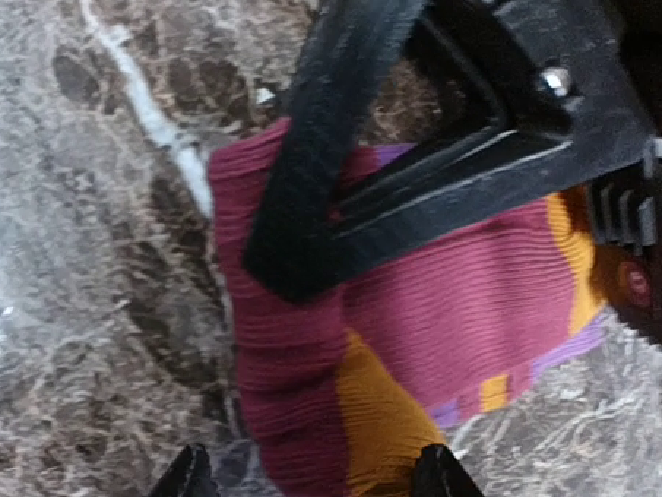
How far does the purple sock at pixel x=469, y=313 lie from the point of view of this shot? Answer in a sentence. -> The purple sock at pixel x=469, y=313 is at a depth of 13.2 cm.
Which is closest to the camera between the spot at x=389, y=183 and the spot at x=585, y=319? Answer in a sentence. -> Of the spot at x=389, y=183 and the spot at x=585, y=319, the shallower in depth is the spot at x=389, y=183.
Which is the far one, the spot at x=332, y=287 or the spot at x=547, y=345? Answer in a sentence. -> Of the spot at x=332, y=287 and the spot at x=547, y=345, the camera is farther from the spot at x=547, y=345.
Less than 20 cm between the lens and the spot at x=249, y=142? Write 1 for yes and 0 for no. -> 1
